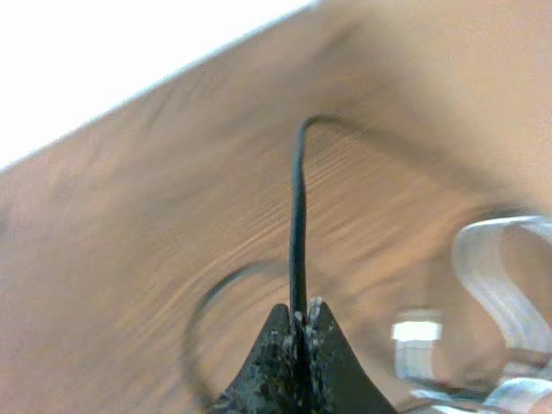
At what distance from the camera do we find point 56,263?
0.393 m

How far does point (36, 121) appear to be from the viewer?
405mm

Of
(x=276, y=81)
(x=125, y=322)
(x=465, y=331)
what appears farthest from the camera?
(x=276, y=81)

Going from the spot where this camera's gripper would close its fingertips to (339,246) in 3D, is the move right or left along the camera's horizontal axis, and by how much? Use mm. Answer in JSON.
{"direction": "right", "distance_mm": 61}

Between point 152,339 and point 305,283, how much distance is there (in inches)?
6.11

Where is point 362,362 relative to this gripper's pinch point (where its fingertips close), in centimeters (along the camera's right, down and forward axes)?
(7.5, 10.7, 24.0)

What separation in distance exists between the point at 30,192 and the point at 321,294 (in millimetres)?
338

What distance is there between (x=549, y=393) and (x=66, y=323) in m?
0.449

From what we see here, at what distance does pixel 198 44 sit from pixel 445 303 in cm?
39.0

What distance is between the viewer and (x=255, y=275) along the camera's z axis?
14.65 inches

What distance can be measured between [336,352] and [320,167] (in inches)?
13.68

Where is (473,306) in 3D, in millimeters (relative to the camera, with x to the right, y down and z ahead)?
(187, 94, 342)

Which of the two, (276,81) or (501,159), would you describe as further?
(276,81)

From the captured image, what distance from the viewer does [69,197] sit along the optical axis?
0.419m

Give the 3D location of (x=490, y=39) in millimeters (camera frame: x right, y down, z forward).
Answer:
(267, -208, 448)

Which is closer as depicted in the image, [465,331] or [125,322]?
[465,331]

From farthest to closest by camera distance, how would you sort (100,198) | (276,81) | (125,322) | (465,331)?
1. (276,81)
2. (100,198)
3. (125,322)
4. (465,331)

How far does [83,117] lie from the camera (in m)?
0.434

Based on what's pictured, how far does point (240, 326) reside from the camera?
1.169 feet

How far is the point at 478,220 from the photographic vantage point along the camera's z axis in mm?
370

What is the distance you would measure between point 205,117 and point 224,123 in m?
0.025

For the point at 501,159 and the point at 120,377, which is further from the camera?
the point at 501,159

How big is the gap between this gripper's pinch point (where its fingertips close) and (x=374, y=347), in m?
0.275

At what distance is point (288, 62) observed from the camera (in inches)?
18.11

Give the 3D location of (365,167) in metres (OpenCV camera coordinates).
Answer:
(0.098, -0.043, 0.402)

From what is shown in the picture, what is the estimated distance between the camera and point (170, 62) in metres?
0.439

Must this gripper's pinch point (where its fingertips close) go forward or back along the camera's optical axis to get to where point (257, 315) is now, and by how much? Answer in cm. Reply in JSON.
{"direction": "forward", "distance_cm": 26.4}
